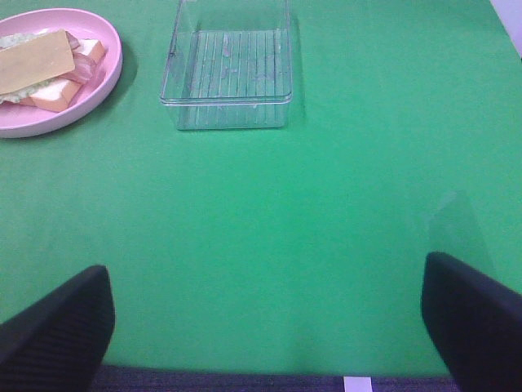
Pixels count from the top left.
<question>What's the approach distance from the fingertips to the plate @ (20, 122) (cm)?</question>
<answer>34.3</answer>
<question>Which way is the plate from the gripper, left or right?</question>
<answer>left</answer>
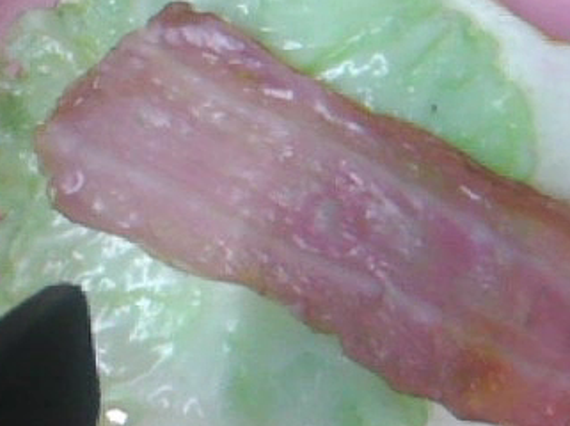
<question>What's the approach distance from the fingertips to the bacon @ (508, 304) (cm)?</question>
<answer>4.2</answer>
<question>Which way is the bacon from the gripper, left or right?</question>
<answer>right</answer>
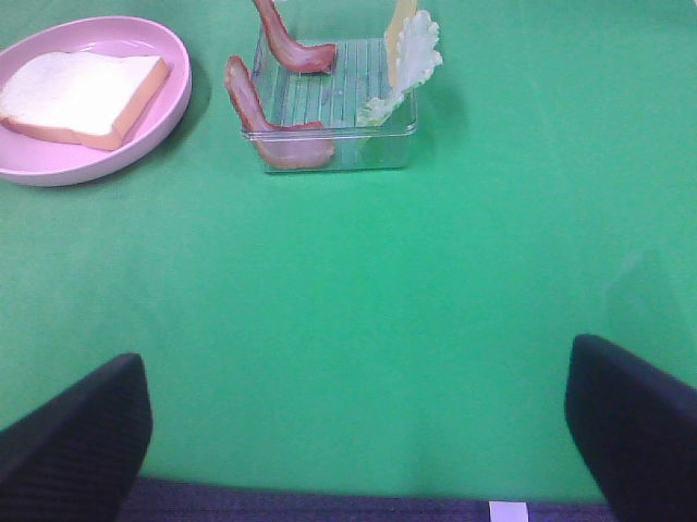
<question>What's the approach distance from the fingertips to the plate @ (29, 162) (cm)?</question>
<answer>35.8</answer>
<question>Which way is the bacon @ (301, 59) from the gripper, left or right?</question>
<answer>left</answer>
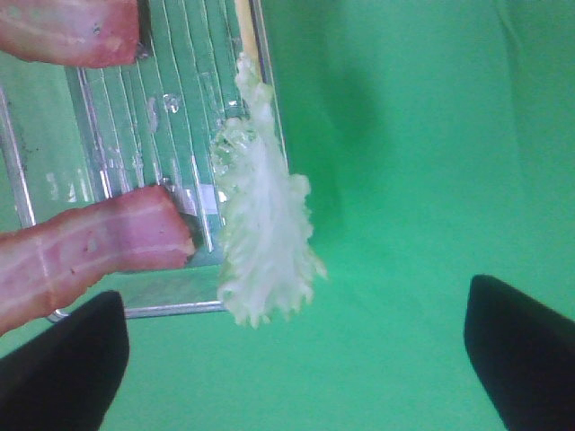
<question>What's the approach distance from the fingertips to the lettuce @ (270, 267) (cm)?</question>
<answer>5.6</answer>
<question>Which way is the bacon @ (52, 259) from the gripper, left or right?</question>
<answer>left</answer>
